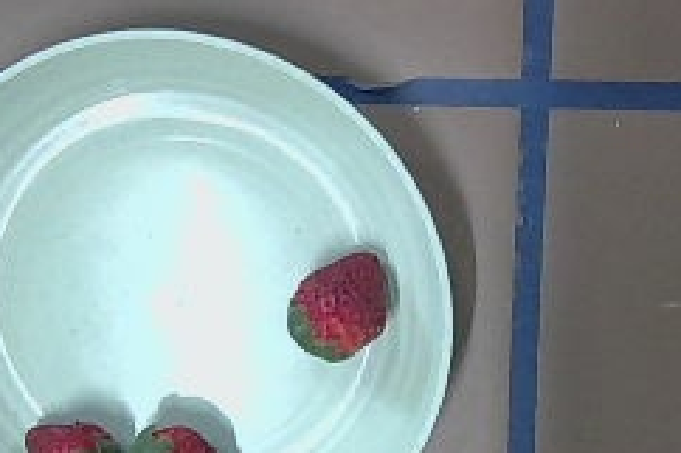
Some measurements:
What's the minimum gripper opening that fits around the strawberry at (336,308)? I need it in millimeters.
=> I'd estimate 35 millimetres.
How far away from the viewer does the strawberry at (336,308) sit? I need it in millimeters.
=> It's 433 millimetres away.
